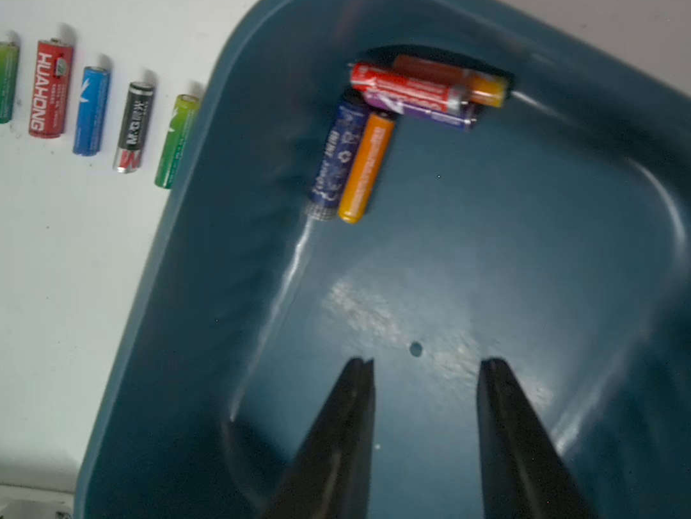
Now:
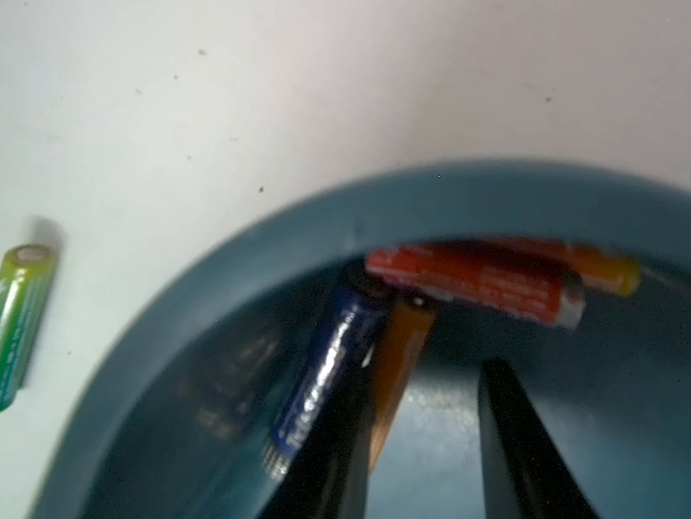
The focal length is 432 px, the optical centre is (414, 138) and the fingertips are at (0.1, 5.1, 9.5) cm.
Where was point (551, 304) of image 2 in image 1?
[444, 96]
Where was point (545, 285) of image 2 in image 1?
[441, 86]
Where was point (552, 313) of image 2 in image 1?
[445, 101]
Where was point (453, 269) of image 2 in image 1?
[394, 79]
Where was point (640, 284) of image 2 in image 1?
[506, 97]
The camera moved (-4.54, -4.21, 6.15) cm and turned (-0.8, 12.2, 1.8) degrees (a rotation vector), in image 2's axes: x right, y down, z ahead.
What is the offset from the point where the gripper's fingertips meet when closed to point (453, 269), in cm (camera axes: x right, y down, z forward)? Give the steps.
Same point in image 1: (394, 79)
Lens distortion: small, but non-square pixels can throw off triangulation
Estimated depth ≈ 8.6 cm
Right of the camera ≈ 0.8 cm
Down from the camera ≈ 2.4 cm
Offset = (right, down, depth) − fingertips = (0.8, 2.4, 8.6) − (0.1, 5.1, 9.5) = (0.7, -2.7, -0.9) cm
Would the fingertips close on that exact spot? no
